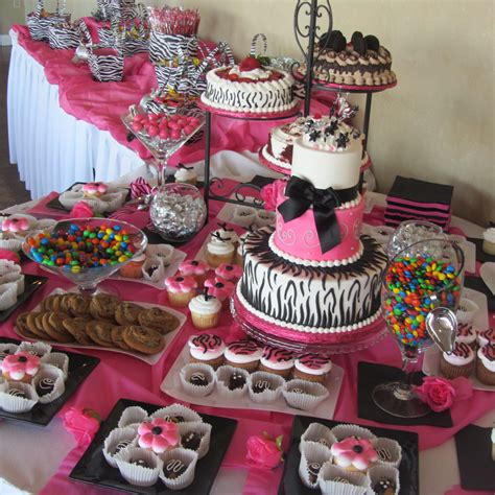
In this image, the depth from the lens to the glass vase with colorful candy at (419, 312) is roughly 1.649 m.
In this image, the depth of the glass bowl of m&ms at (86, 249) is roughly 2.069 m.
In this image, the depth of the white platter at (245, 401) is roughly 1.766 m.
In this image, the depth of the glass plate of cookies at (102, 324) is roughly 1.899 m.
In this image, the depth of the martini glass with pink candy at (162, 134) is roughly 2.393 m.
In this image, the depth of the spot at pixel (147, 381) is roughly 1.816 m.
